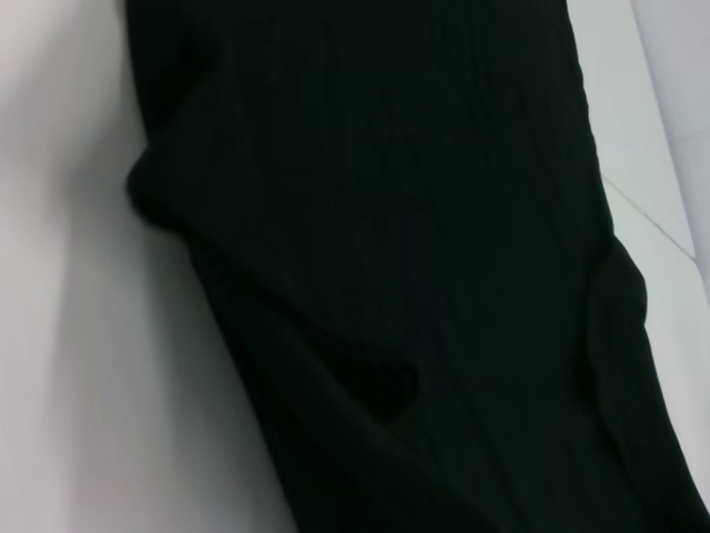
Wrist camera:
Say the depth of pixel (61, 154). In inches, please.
It's 7.7 inches away.
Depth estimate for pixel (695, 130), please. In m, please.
Pixel (695, 130) sits about 0.924 meters away.
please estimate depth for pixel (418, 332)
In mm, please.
Depth: 311 millimeters.
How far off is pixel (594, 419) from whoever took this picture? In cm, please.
Around 44.0 centimeters.
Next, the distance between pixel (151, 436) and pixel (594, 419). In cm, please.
Close to 33.1 centimeters.
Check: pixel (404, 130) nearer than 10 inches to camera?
nope
